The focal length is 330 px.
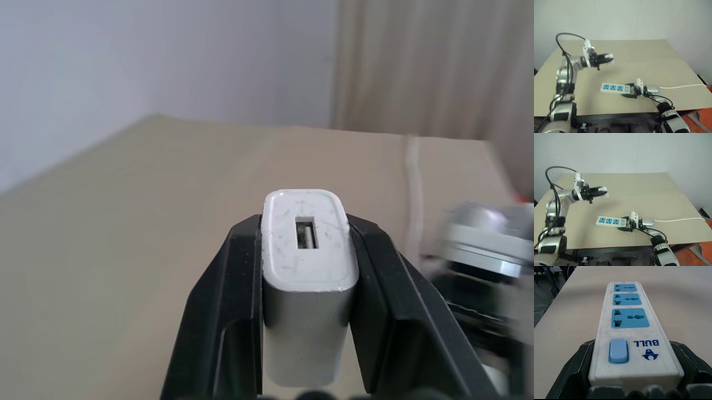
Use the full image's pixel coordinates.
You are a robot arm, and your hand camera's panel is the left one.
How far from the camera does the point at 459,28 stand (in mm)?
1189

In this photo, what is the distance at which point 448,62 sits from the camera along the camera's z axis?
1.267 meters

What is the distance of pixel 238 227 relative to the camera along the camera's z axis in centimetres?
8.5

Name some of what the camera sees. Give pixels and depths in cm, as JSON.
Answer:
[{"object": "white charger", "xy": [306, 270], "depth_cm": 7.2}]

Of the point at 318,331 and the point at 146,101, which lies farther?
the point at 146,101

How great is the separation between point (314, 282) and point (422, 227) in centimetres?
39.4

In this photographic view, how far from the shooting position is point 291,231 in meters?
0.080

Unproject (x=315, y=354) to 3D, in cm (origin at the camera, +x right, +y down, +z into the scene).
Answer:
(1.2, 3.9, 8.3)

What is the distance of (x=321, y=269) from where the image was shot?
72 millimetres

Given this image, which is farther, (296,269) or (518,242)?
(518,242)

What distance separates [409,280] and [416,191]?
1.538 feet

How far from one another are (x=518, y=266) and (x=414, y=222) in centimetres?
17.2

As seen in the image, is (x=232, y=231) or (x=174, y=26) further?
(x=174, y=26)

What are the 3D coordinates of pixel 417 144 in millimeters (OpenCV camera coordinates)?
(292, -108, 638)

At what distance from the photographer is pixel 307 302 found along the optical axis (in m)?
0.070

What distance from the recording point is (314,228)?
0.271ft

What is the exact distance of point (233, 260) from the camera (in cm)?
7.1
